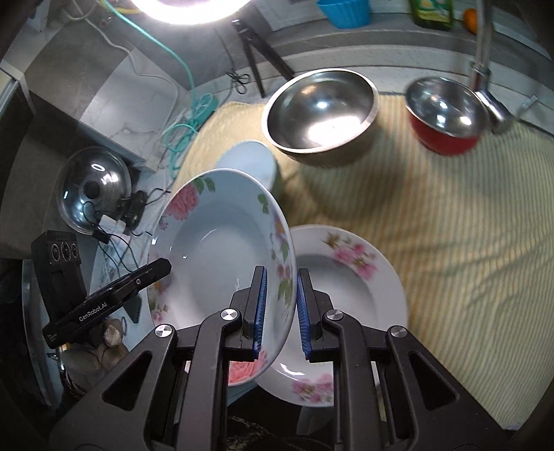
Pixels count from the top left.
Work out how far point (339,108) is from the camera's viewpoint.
That's 0.248 metres.
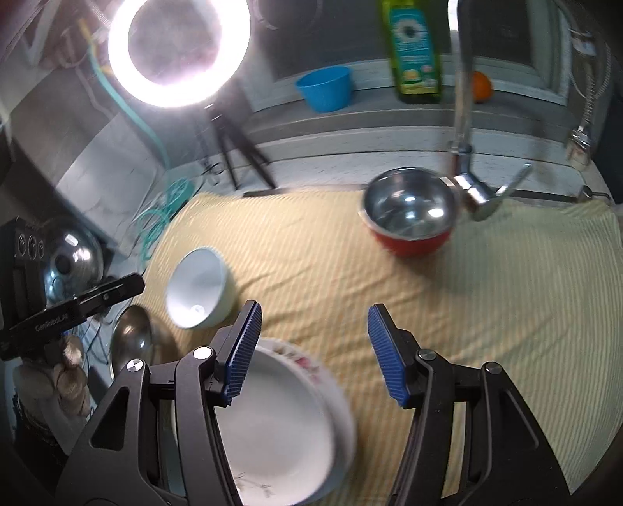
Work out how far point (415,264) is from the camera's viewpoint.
That's 0.254 metres.
